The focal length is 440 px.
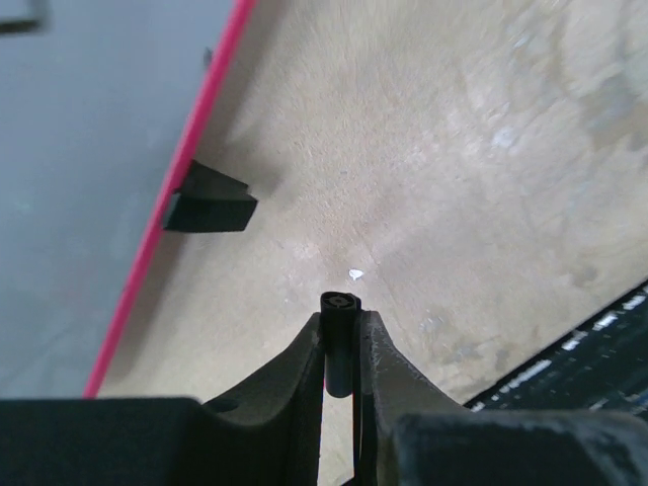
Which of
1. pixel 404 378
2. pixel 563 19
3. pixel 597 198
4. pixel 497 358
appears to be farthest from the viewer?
pixel 497 358

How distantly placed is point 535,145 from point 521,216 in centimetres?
3.0

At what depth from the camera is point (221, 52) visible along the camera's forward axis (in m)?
0.12

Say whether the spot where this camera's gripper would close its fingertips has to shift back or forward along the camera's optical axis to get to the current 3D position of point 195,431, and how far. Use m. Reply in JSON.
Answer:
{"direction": "back", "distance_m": 0.114}

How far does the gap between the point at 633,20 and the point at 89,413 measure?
19.6 cm

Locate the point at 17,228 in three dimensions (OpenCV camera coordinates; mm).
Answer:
(-109, -5, 168)

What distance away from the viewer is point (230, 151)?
0.538ft

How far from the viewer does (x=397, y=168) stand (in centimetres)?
16.8

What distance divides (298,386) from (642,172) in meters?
0.17

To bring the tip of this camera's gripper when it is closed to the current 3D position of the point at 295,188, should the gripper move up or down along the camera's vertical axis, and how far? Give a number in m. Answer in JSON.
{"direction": "up", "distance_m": 0.047}

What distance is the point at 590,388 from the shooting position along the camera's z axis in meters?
0.21

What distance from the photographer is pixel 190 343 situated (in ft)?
0.65

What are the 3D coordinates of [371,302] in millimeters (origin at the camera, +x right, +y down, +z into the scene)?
(21, 26, 192)

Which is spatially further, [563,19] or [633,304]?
[633,304]

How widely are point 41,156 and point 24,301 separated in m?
0.06

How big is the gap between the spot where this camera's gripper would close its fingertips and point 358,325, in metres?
0.02

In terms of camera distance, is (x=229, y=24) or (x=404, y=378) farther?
(x=229, y=24)

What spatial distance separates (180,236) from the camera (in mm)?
178

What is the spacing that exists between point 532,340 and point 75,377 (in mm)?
209

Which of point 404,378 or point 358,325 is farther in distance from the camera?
point 358,325

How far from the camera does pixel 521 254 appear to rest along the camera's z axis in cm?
18.4

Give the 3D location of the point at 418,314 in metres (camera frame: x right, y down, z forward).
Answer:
(0.044, 0.033, 0.195)

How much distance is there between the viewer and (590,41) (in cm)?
14.9

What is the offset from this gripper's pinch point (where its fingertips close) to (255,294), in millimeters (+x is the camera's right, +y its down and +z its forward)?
(-37, -5, 41)

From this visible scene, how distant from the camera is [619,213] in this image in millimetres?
177

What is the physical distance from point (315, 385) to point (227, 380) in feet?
0.45

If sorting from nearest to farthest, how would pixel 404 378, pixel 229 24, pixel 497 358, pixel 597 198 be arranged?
pixel 404 378, pixel 229 24, pixel 597 198, pixel 497 358
